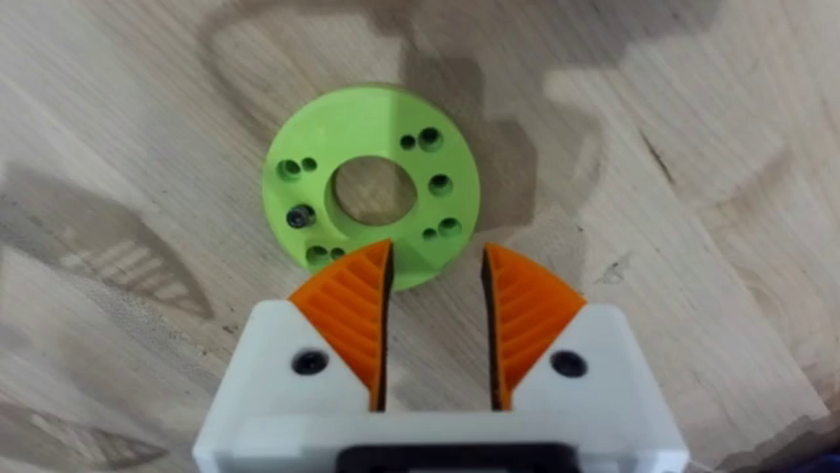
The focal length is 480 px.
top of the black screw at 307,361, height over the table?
~12.3 cm.
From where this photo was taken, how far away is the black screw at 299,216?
~19.1 cm.
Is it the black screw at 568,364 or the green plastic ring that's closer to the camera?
The black screw.
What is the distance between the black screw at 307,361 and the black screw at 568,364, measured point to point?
~5.1 cm.
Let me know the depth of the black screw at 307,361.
~9.4 cm.
